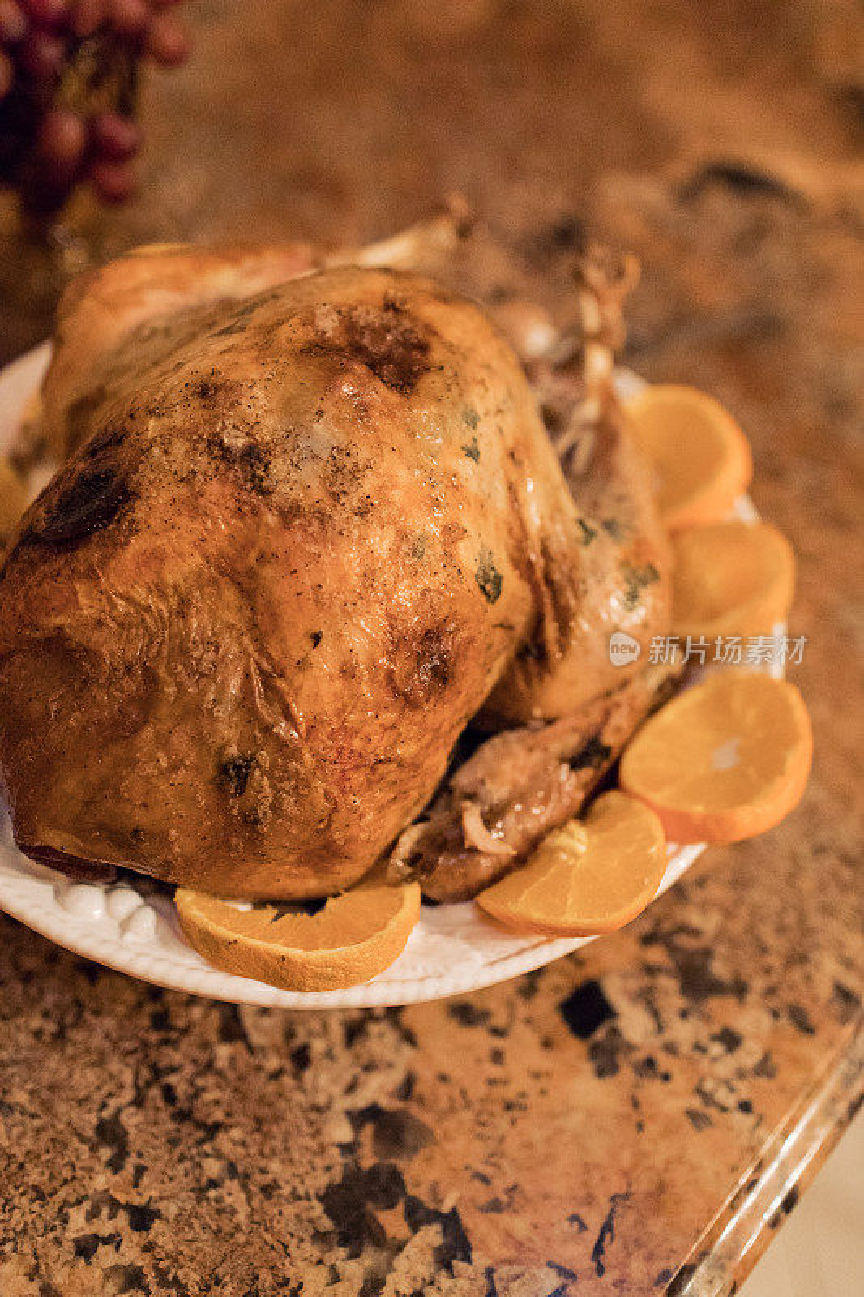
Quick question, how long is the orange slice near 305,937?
72 millimetres

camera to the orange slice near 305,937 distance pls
511 millimetres

